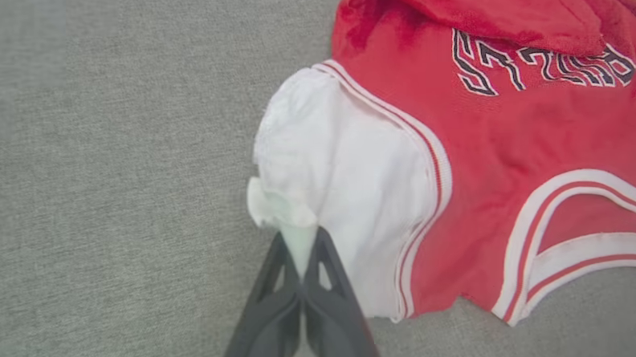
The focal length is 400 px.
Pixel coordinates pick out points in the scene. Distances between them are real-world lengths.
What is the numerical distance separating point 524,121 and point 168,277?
0.756 ft

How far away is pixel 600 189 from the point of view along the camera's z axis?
245 mm

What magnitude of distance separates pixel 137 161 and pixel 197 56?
79 mm

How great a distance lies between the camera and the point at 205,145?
0.219m

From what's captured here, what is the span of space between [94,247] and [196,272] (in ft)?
0.163

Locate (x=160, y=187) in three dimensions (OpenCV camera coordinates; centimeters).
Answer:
(-8.2, 0.5, 20.4)

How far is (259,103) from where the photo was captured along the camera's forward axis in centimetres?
23.7

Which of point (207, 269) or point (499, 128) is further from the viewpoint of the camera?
point (499, 128)

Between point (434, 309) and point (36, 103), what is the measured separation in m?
0.243

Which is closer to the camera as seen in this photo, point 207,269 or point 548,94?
point 207,269

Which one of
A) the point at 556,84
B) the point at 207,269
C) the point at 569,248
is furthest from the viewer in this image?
the point at 556,84

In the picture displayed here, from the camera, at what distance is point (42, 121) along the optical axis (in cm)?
21.0

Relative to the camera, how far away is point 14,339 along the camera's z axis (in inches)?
6.41

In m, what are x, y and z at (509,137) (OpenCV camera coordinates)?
(0.119, -0.025, 0.245)

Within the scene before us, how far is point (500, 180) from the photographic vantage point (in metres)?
0.236

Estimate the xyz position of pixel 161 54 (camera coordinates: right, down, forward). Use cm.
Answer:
(-9.5, -7.4, 24.2)

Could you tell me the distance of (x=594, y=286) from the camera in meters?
0.232

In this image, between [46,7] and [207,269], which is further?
[46,7]

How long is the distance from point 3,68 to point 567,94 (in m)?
0.353

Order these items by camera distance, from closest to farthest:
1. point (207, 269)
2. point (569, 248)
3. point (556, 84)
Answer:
point (207, 269)
point (569, 248)
point (556, 84)

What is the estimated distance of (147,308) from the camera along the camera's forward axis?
17.8 cm

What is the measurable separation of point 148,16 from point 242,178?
0.428 feet

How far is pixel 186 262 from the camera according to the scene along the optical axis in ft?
0.622
